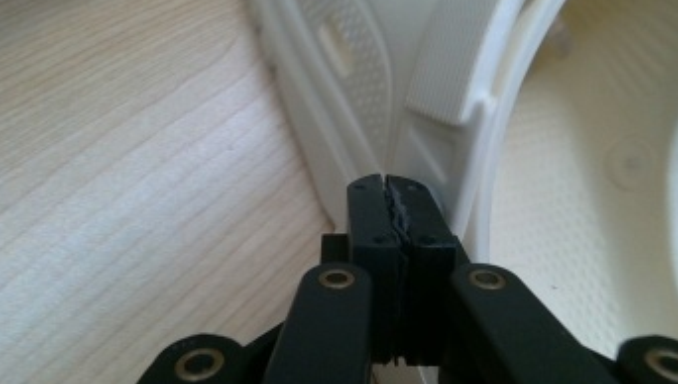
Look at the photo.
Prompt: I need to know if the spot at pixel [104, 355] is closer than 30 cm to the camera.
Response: Yep.

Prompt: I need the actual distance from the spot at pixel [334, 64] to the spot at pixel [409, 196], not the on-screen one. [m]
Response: 0.053 m.

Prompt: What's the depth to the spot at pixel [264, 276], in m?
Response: 0.141 m.

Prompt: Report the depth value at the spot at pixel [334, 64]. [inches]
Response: 5.1 in.

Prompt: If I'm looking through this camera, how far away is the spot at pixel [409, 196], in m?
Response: 0.099 m.

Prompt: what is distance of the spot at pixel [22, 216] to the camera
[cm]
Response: 12.4 cm.

